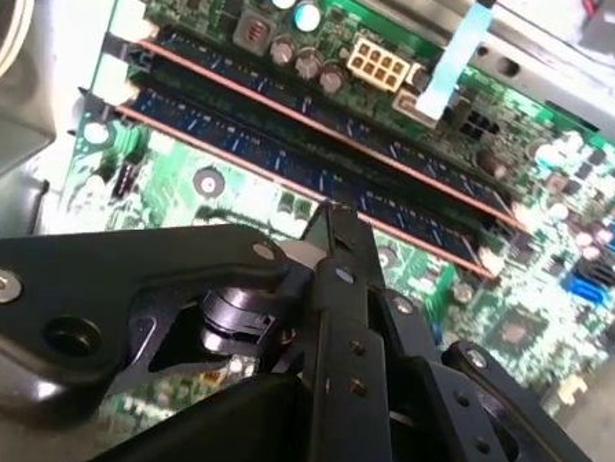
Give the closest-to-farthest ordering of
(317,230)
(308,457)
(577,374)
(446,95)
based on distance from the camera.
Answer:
(308,457)
(317,230)
(446,95)
(577,374)

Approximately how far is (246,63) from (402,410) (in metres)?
0.129

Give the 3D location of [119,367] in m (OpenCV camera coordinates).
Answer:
(-0.024, 0.017, 0.069)

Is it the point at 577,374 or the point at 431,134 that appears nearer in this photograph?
the point at 431,134

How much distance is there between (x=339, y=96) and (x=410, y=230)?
0.052 m

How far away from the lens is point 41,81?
20.3cm

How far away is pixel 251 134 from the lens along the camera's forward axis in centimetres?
18.5

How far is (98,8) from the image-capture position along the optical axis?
0.185 meters

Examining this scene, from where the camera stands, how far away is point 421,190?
201 millimetres

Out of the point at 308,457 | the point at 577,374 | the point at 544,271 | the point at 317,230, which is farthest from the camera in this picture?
the point at 577,374

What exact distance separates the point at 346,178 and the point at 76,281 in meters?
0.129

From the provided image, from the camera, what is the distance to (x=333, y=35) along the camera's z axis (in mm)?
182

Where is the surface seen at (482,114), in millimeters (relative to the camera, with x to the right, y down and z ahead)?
(63, -42, 195)

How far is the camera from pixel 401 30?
0.607 feet

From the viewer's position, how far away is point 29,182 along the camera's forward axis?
0.668 feet

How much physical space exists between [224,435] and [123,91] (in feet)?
0.461

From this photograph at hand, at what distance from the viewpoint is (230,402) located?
77 mm

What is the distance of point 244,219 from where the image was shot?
0.216 metres

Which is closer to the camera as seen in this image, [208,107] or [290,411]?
[290,411]

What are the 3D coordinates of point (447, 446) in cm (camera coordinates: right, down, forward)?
(2.1, 3.2, 7.8)

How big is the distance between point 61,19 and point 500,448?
0.631 ft

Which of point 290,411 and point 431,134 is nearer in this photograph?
point 290,411
